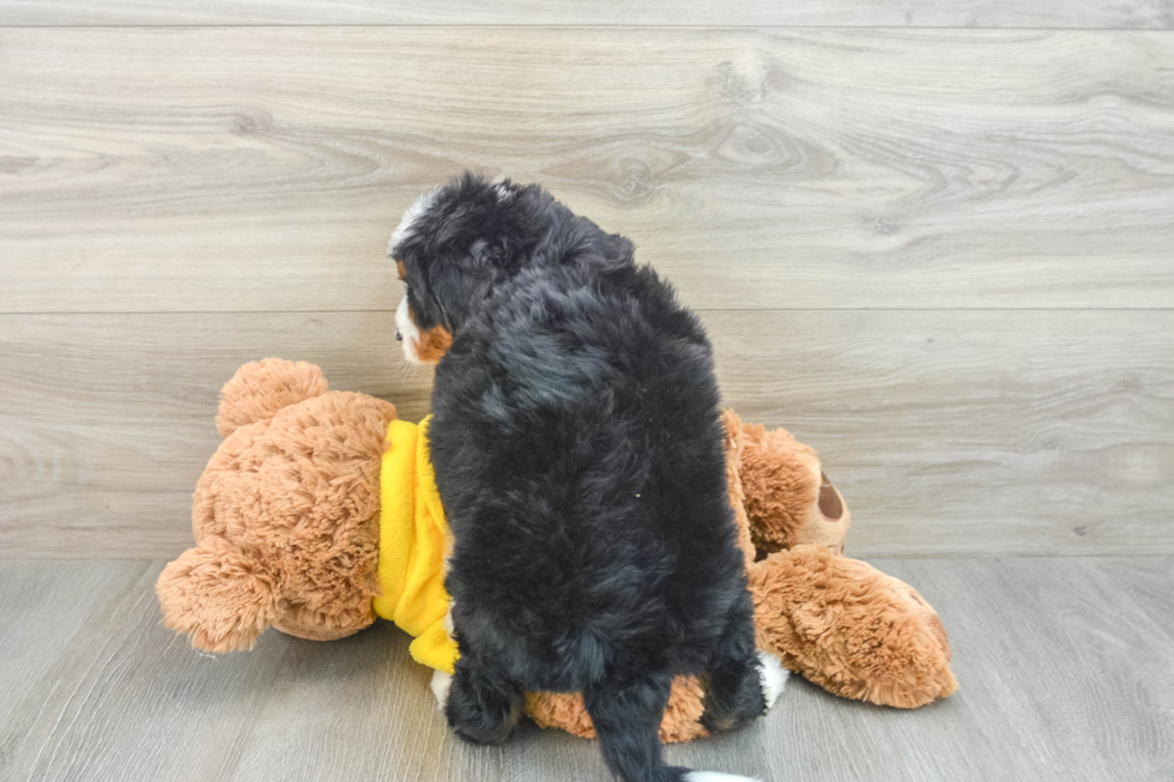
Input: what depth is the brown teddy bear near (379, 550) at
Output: Around 60.8 centimeters.
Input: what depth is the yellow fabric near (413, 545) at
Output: Around 60.9 centimeters.
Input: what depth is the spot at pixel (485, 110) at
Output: Around 65.8 centimeters.
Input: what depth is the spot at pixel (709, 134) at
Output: Around 66.4 centimeters.
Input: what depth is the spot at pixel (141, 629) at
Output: Around 67.3 centimeters.
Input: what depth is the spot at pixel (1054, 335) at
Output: Around 71.0 centimeters.
